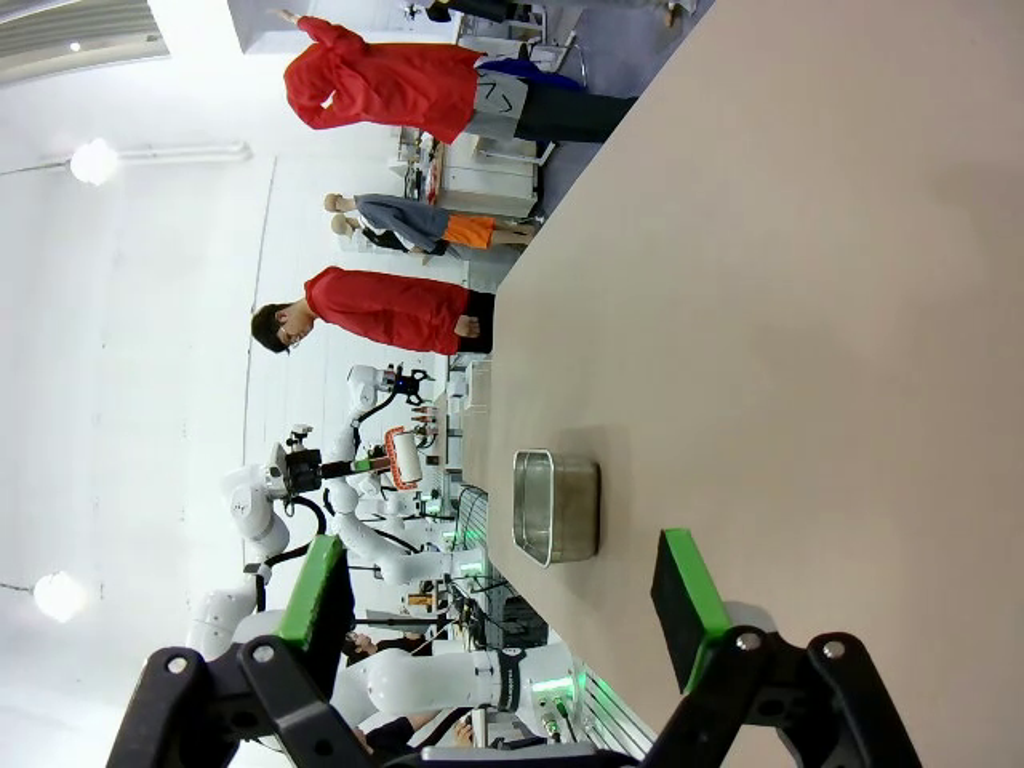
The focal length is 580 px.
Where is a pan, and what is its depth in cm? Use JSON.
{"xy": [556, 506], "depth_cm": 57.4}
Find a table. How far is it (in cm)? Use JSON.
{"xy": [800, 288], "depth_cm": 30.7}
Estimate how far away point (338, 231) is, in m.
4.178
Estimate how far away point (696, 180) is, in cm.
42.7
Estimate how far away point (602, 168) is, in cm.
63.7
